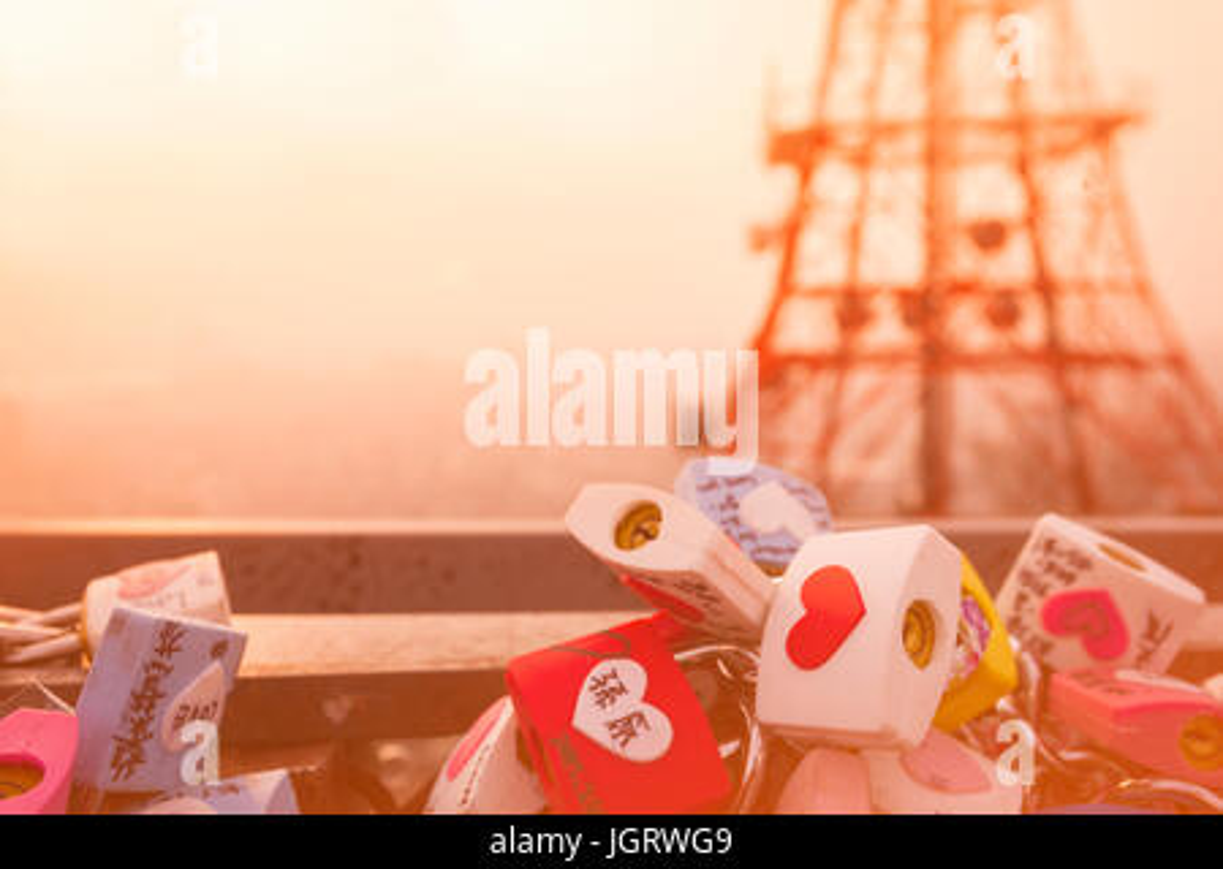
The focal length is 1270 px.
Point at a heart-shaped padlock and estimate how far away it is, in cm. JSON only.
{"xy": [618, 726], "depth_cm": 26.0}
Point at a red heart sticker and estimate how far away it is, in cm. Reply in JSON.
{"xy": [824, 617], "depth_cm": 25.8}
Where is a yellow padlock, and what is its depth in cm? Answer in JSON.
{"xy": [977, 658], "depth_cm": 28.6}
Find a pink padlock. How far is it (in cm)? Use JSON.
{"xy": [941, 780], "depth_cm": 26.3}
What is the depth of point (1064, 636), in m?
0.35
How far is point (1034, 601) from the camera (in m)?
0.35
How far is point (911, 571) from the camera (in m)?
0.25
